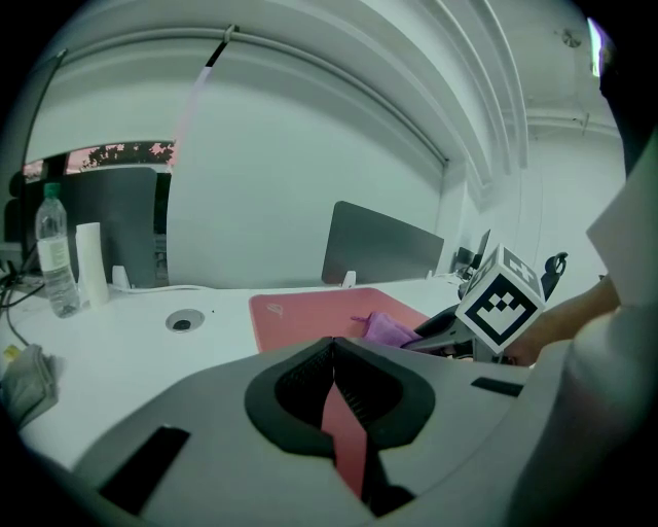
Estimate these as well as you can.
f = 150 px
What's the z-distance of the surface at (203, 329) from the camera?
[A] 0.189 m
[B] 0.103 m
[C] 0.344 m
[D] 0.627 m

A

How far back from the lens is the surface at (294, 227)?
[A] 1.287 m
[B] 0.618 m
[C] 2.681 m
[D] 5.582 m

B

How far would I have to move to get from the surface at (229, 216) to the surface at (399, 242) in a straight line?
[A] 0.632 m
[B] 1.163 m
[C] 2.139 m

A

